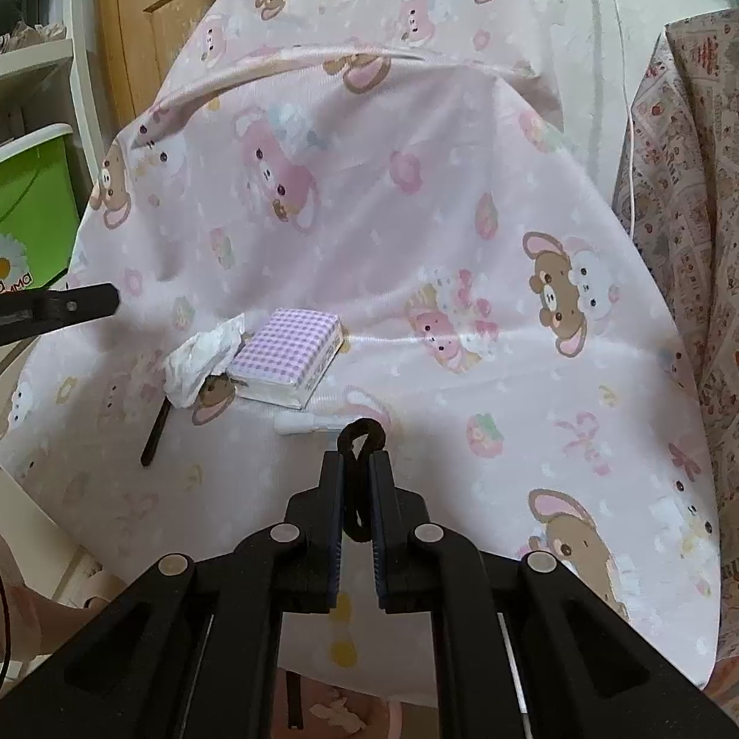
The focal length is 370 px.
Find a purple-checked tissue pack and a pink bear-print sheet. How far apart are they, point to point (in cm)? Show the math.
Purple-checked tissue pack: at (291, 347), depth ≈ 23.2 cm
Pink bear-print sheet: at (415, 204), depth ≈ 20.6 cm
Difference in the image plane ≈ 11.7 cm
Depth difference = 23.2 - 20.6 = 2.6 cm
Distance = √(difference in the image plane² + depth difference²) = √(11.7² + 2.6²) = 12.0 cm
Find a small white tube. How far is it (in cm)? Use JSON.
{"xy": [305, 423], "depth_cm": 21.2}
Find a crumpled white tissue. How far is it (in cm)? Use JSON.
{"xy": [204, 359], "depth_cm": 24.5}
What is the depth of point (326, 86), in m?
0.164
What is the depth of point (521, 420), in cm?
20.0
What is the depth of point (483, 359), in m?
0.244
